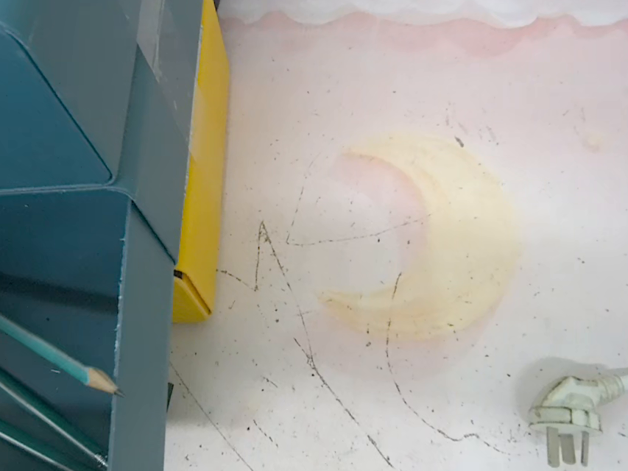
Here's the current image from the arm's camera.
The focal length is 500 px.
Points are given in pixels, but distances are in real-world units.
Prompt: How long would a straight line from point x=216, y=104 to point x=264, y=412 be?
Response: 0.200 meters

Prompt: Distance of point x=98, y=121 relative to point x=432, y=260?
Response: 0.233 meters

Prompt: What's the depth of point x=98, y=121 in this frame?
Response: 0.174 meters

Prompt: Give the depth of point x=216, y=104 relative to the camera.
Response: 0.355 meters

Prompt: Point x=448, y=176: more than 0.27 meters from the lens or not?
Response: yep

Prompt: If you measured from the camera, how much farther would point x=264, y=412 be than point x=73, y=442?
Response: 0.078 meters

